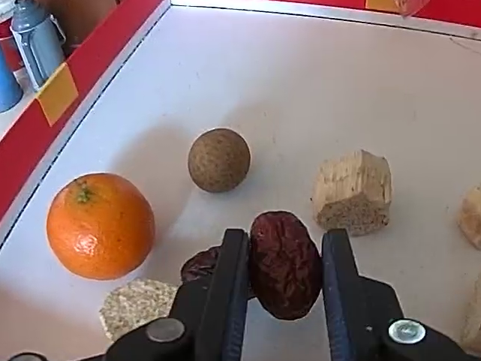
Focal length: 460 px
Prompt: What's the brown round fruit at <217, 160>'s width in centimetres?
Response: 2.2 cm

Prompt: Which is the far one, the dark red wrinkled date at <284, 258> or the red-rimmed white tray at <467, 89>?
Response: the red-rimmed white tray

